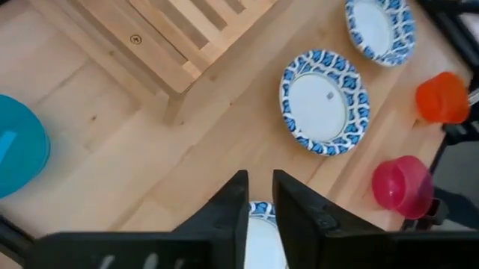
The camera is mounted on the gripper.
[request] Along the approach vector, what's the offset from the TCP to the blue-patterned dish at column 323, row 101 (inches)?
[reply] Roughly 13.6 in ahead of the tips.
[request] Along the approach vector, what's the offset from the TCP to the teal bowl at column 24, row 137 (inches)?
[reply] Roughly 6.9 in ahead of the tips.
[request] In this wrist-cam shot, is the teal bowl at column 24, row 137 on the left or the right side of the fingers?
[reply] I'm going with left.
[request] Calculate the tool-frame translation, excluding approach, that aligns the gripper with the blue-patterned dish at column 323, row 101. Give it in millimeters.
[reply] It's 140 mm to the right and 37 mm down.
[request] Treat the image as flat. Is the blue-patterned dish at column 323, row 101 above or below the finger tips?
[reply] The blue-patterned dish at column 323, row 101 appears above the finger tips in the image.
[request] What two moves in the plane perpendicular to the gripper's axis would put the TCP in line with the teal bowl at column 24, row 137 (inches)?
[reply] To line the gripper up with the teal bowl at column 24, row 137 in its own frame, it should move 10.8 in to the left and 1.7 in down.
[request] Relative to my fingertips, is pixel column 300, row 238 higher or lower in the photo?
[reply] Pixel column 300, row 238 is lower in the photo.
